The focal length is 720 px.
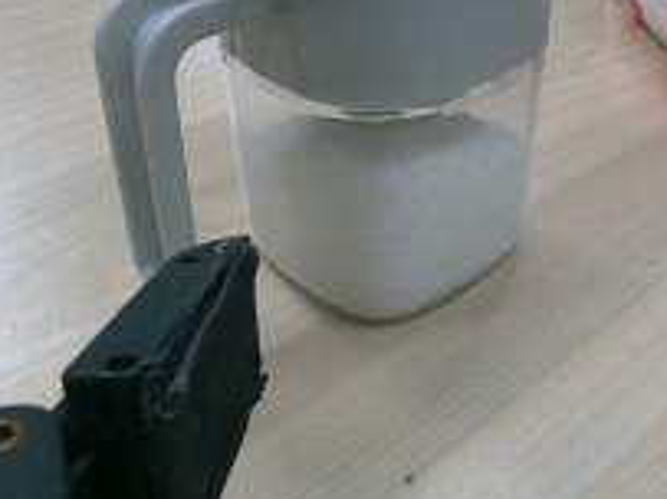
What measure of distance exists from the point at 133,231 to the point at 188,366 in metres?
0.108

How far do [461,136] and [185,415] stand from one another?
11.2 cm

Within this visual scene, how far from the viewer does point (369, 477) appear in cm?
16.0

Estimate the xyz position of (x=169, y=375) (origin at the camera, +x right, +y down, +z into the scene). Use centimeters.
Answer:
(-1.6, 1.2, 7.4)

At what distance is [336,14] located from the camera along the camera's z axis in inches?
5.56

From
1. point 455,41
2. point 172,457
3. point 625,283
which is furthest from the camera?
point 625,283

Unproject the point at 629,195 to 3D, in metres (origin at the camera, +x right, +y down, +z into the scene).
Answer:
(0.102, -0.019, 0.236)

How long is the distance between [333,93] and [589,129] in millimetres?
159

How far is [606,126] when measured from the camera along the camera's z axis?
0.274m

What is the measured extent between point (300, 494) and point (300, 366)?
37 millimetres

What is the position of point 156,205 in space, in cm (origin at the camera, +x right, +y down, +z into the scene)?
(-3.7, -1.0, 15.8)

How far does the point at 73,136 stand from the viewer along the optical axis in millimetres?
287

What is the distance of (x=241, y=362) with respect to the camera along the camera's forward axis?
94 mm

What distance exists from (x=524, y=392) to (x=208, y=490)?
0.111 metres

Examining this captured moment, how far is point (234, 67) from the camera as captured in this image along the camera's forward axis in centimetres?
17.6

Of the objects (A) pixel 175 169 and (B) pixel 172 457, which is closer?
(B) pixel 172 457

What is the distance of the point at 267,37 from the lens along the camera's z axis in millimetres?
155

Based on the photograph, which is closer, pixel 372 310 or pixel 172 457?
pixel 172 457

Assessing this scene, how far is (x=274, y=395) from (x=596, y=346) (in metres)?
0.085

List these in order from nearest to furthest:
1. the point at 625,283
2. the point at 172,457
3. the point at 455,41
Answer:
the point at 172,457, the point at 455,41, the point at 625,283

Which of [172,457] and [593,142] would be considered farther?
[593,142]

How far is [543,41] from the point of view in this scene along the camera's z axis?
0.558 feet

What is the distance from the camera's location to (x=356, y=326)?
0.197 meters
